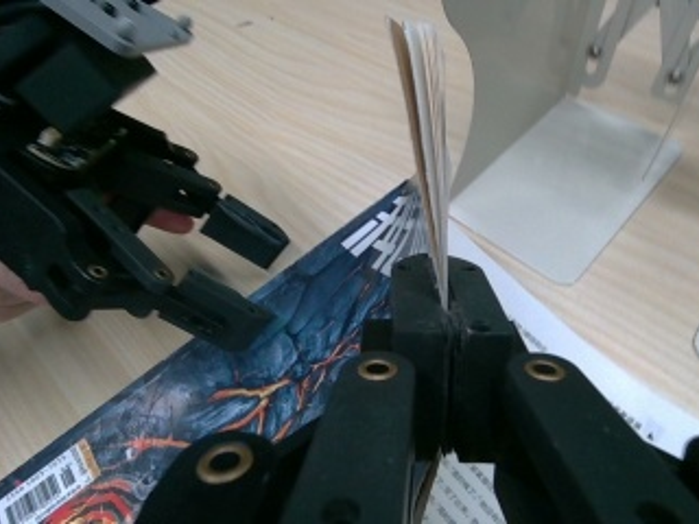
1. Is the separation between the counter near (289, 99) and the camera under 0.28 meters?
No.
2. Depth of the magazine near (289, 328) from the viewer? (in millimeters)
240 millimeters.
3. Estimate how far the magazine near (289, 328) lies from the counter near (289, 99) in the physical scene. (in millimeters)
197 millimeters.
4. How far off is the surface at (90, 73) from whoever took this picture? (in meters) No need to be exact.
0.16 meters.
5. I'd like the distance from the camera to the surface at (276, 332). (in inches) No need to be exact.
9 inches.
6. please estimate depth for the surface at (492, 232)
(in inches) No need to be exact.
10 inches.
